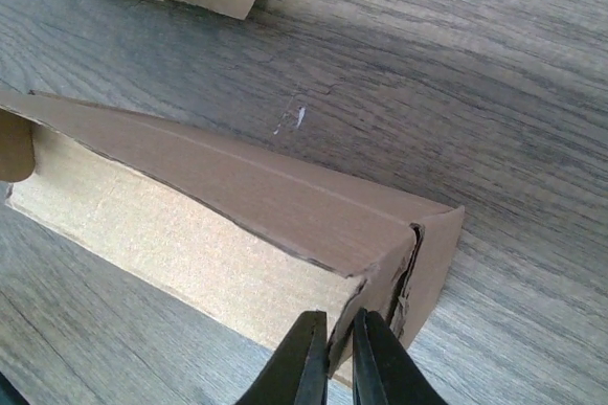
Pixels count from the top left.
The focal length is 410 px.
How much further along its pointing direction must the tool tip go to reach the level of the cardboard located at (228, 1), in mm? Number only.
190

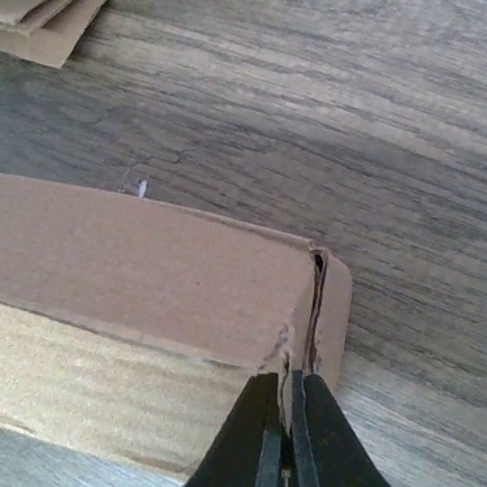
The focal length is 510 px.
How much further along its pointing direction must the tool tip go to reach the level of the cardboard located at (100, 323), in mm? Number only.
31

